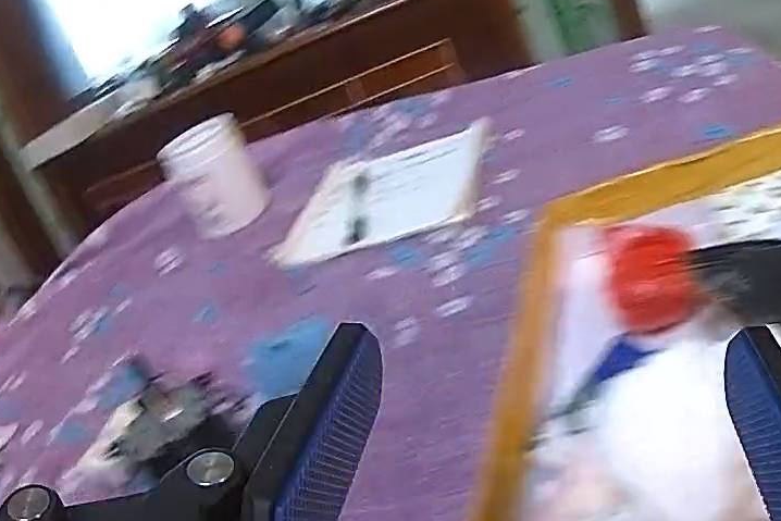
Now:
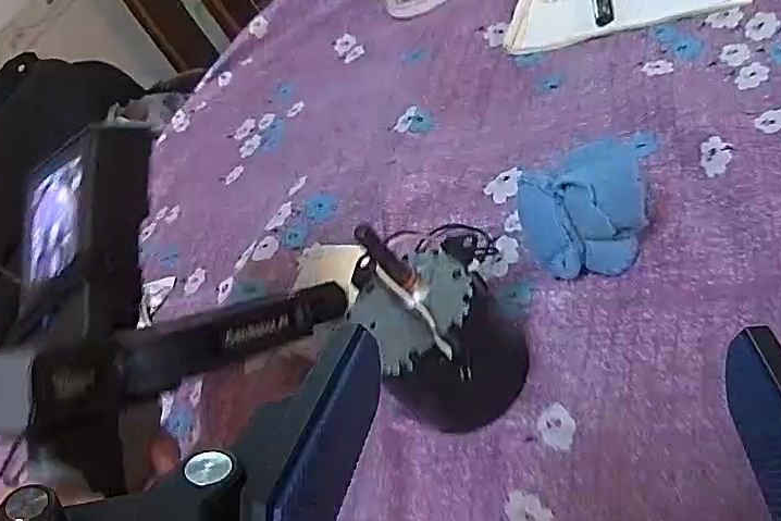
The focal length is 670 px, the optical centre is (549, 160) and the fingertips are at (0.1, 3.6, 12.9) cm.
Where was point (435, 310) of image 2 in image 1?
[181, 420]
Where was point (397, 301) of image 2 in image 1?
[157, 418]
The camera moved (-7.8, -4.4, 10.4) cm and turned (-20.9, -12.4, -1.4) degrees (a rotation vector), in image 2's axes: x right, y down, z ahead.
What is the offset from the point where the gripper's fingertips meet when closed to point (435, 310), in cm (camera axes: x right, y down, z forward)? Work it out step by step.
Same point in image 1: (181, 420)
Lens distortion: too large to triangulate
Estimated depth ≈ 23.9 cm
Right of the camera ≈ -4.2 cm
Down from the camera ≈ 5.5 cm
Offset = (right, down, depth) − fingertips = (-4.2, 5.5, 23.9) − (0.1, 3.6, 12.9) = (-4.3, 1.9, 11.0) cm
Between the fingers? no
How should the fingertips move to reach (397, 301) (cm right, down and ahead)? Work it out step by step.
Same point in image 1: (157, 418)
Lens distortion: too large to triangulate
Estimated depth ≈ 25.1 cm
Right of the camera ≈ -5.9 cm
Down from the camera ≈ 5.5 cm
Offset = (right, down, depth) − fingertips = (-5.9, 5.5, 25.1) − (0.1, 3.6, 12.9) = (-6.0, 1.9, 12.2) cm
Between the fingers? no
